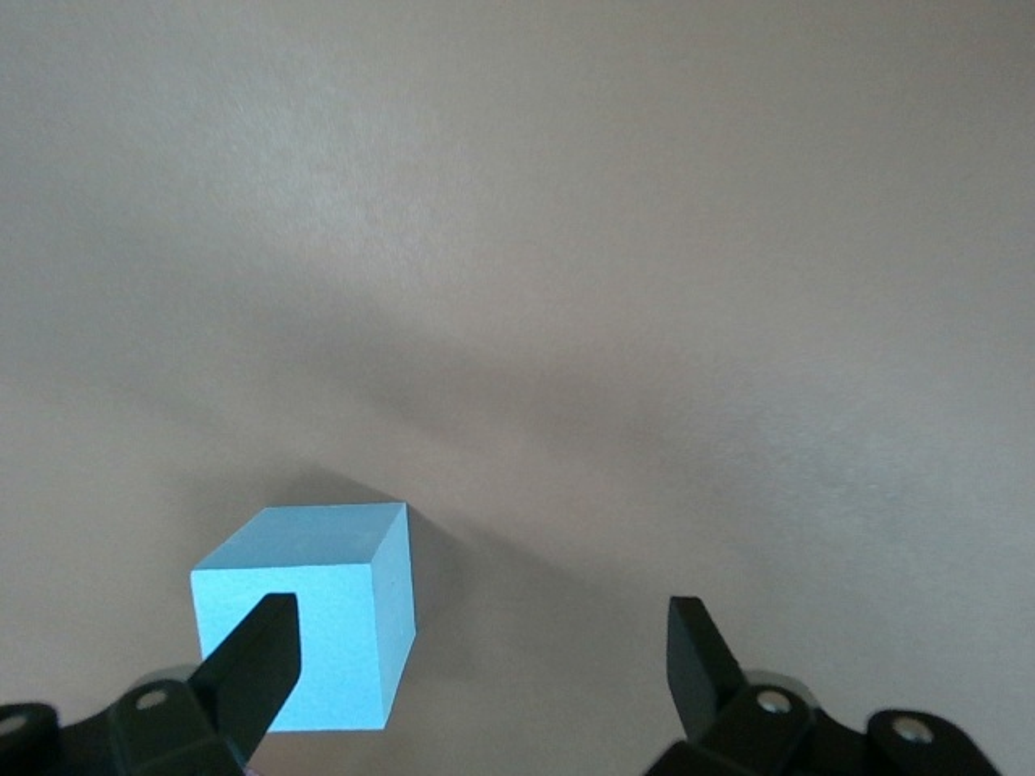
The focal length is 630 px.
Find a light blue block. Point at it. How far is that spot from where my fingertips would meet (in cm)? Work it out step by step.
Where the fingertips would meet: pixel (483, 631), depth ≈ 16.4 cm
Light blue block: pixel (335, 556), depth ≈ 20.9 cm
Ahead = object depth - fingertip depth = 20.9 - 16.4 = 4.5 cm
Right of the fingertips ≈ -5.2 cm
Down from the fingertips ≈ -0.8 cm
Distance = √(ahead² + right² + down²) = √(4.5² + (-5.2)² + (-0.8)²) = 6.9 cm
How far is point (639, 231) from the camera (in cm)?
24.4
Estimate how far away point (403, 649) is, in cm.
24.5
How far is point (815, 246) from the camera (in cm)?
24.5
